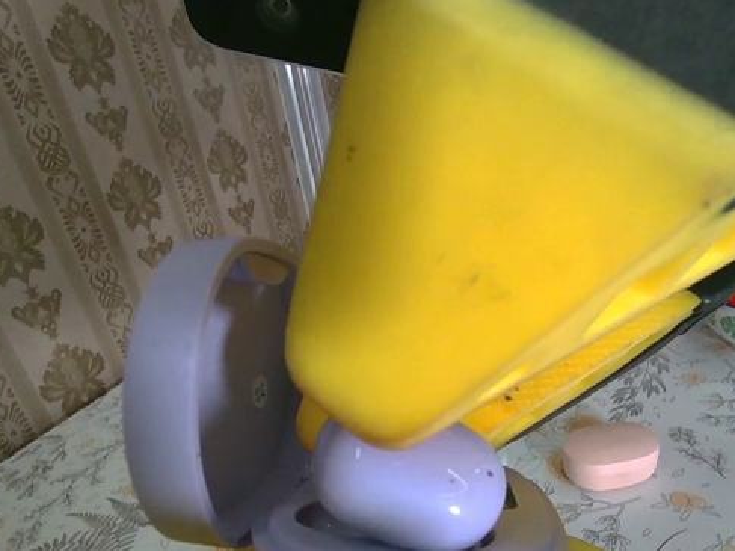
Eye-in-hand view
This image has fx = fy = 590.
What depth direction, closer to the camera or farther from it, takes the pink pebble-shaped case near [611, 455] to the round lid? Closer.
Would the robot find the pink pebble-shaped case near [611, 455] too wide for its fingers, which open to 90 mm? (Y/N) N.
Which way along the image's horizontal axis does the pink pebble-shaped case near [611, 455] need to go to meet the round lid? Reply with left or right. Left.
